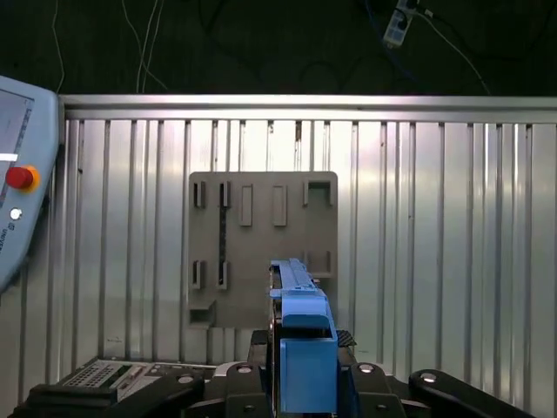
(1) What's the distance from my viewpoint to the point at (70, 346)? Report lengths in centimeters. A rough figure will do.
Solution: 50 centimeters.
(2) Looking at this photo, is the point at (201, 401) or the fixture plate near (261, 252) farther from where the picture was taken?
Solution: The fixture plate near (261, 252).
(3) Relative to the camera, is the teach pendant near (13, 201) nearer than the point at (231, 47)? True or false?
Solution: True.
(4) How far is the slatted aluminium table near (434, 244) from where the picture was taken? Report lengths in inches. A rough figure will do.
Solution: 19 inches.
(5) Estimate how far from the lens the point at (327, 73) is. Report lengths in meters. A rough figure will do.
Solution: 1.31 meters.
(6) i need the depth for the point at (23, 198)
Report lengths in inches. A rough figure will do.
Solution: 18 inches.
